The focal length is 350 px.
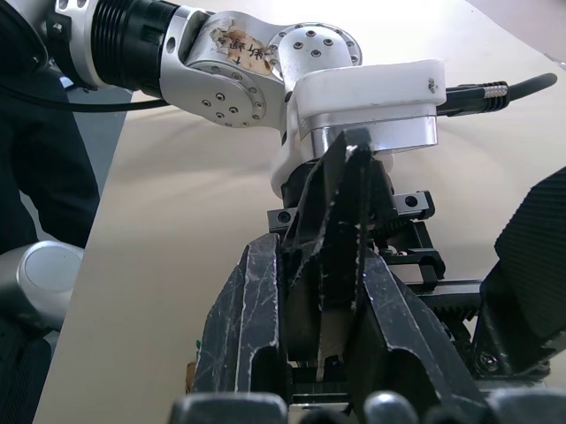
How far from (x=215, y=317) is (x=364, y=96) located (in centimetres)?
7.7

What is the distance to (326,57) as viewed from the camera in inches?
7.36

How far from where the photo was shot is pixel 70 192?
2.690 ft

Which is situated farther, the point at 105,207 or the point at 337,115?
the point at 105,207

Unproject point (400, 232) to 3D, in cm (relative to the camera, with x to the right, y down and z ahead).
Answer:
(5.2, 1.2, 15.3)

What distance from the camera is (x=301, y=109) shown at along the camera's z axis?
0.11 metres

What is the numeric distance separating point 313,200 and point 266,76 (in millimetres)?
140

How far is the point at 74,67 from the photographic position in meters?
0.20

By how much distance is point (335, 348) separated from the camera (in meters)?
0.07

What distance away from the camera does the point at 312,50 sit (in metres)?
0.19

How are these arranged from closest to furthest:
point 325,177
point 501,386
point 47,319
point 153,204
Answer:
point 325,177, point 501,386, point 153,204, point 47,319

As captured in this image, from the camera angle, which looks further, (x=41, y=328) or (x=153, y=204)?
(x=41, y=328)

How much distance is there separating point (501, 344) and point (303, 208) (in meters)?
0.07

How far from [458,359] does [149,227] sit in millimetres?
200

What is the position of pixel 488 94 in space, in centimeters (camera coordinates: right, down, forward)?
(7.4, -4.1, 12.3)

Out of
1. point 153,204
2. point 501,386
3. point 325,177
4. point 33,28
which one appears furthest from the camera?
point 153,204

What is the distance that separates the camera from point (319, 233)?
0.06m

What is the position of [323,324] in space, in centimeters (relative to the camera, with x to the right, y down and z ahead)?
(0.8, 2.4, 6.9)

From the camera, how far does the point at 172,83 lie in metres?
0.20

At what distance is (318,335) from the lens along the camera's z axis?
7.2cm

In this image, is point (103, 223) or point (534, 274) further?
point (103, 223)

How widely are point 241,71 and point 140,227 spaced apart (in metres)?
0.12
